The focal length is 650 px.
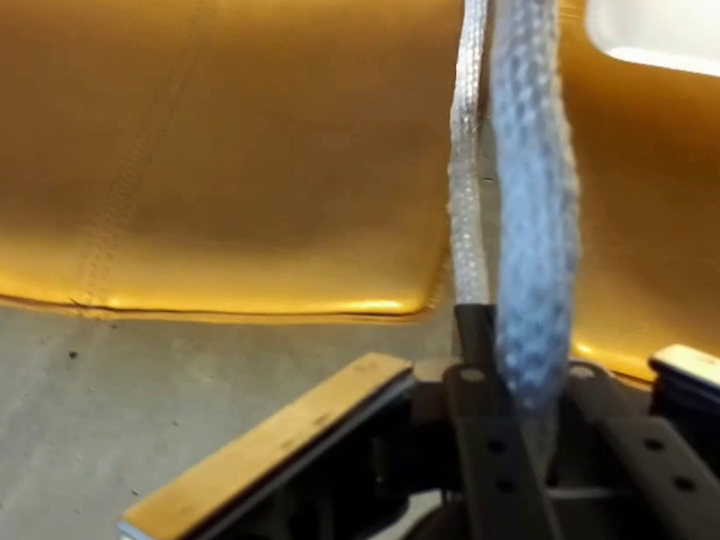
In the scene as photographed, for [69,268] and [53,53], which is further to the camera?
[53,53]

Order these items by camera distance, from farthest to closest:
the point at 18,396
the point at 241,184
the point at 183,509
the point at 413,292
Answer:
the point at 18,396
the point at 241,184
the point at 413,292
the point at 183,509

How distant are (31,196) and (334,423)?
0.997 ft

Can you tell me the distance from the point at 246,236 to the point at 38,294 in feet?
0.352

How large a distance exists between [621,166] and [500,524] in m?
0.371

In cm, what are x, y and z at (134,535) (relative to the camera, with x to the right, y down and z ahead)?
(-3.0, 3.5, 8.5)

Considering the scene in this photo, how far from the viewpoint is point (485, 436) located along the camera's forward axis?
0.100m

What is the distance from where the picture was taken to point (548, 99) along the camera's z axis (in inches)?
4.92

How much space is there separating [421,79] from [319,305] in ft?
0.559

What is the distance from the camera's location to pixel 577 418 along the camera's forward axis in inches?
4.64

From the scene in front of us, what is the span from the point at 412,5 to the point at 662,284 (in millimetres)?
242

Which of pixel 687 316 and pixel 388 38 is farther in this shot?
pixel 388 38

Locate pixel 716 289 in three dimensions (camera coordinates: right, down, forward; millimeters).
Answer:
(202, 11, 361)

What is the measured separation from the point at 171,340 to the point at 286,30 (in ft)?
0.749

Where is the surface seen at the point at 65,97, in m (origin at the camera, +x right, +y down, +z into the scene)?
(-0.178, -0.104, 0.399)

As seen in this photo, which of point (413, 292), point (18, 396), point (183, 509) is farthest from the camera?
point (18, 396)

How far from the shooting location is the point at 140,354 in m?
0.450

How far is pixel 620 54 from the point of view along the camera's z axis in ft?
1.029

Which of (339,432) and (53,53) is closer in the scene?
(339,432)

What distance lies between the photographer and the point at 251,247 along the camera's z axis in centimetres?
33.4

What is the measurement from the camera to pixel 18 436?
1.316 ft

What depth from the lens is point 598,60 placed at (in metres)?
0.448

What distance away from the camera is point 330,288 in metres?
0.317
